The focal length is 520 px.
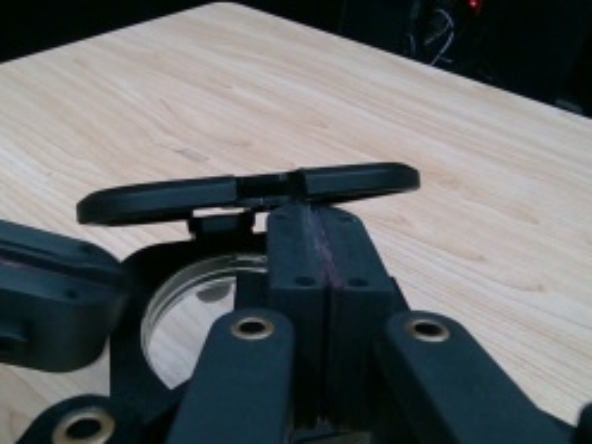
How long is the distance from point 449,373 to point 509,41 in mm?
1736

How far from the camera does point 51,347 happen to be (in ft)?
0.363

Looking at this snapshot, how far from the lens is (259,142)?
377 mm

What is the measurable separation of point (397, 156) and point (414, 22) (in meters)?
1.370

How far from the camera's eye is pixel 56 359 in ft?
0.370

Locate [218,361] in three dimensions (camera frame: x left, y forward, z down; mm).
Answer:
(10, 65, 18)

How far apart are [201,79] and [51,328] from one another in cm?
37.5

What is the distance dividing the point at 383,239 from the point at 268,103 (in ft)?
0.585

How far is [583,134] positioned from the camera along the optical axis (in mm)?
426

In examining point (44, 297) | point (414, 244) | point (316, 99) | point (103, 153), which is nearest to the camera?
point (44, 297)

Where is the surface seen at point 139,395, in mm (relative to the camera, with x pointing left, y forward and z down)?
(31, 99, 34)

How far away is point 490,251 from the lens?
303 mm

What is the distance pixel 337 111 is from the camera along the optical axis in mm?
425

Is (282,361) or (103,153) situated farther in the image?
(103,153)

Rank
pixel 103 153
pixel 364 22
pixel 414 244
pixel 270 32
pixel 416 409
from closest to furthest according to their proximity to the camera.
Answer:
pixel 416 409 → pixel 414 244 → pixel 103 153 → pixel 270 32 → pixel 364 22

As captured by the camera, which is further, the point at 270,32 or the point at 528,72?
the point at 528,72

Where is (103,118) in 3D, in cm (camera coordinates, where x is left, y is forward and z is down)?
(14.7, 38.9, -7.9)

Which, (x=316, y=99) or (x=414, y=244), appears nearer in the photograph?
(x=414, y=244)

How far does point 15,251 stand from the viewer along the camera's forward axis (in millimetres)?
112

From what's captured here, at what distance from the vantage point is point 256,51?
0.511 metres

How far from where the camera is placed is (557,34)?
142.5 cm

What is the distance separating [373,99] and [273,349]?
405mm

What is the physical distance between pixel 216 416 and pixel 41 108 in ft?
1.319
